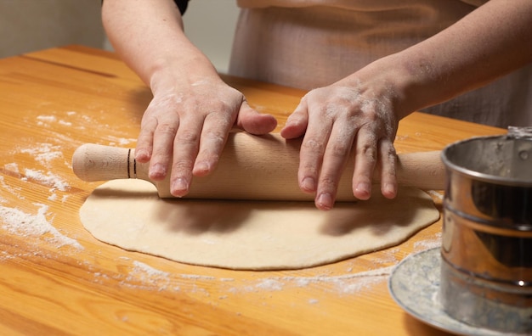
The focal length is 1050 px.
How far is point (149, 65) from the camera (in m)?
1.30
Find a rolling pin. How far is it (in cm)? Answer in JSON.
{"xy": [251, 170], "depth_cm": 111.0}
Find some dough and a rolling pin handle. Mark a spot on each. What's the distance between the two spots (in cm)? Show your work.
Dough: at (251, 226), depth ~ 108.2 cm
Rolling pin handle: at (104, 163), depth ~ 112.4 cm
Gap across the image ~ 17.0 cm
Depth gap = 112.4 - 108.2 = 4.2 cm
Straight-line distance = sqrt(gap across the image**2 + depth gap**2) = sqrt(17.0**2 + 4.2**2) = 17.5 cm
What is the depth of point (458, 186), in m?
0.84
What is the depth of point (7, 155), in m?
1.24
